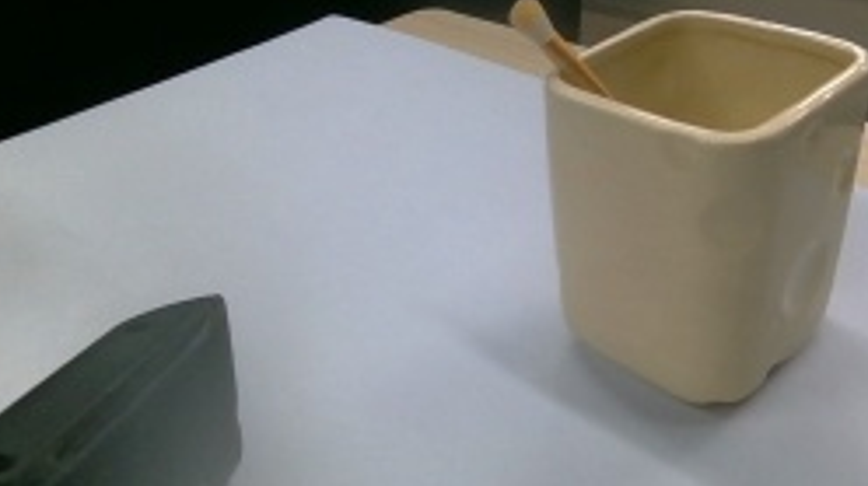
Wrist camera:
the cup width (cm): 10.0
the thin wooden stick camera depth (cm): 23.5
